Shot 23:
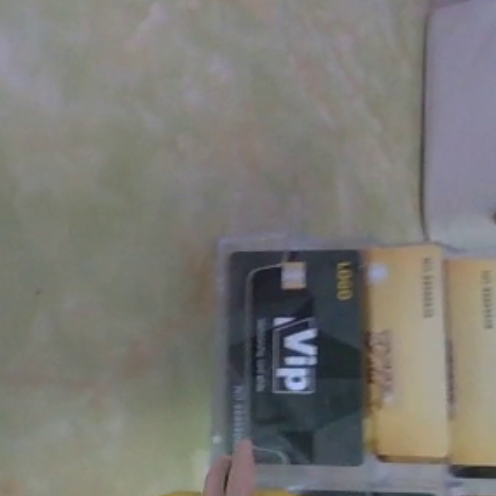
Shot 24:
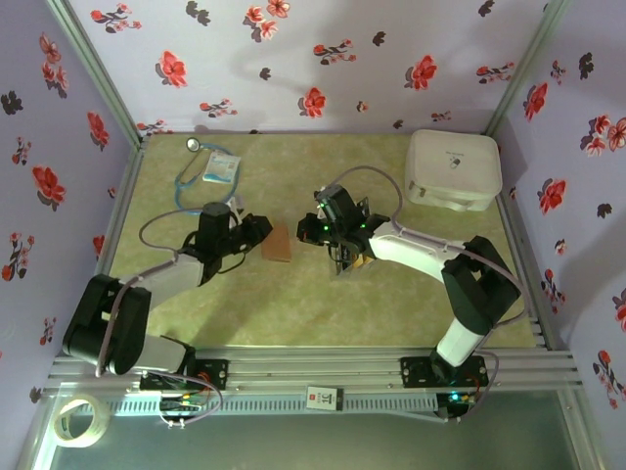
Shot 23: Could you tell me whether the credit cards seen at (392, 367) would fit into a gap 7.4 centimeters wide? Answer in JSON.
{"value": true}
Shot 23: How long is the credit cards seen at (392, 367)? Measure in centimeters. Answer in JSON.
{"value_cm": 8.7}
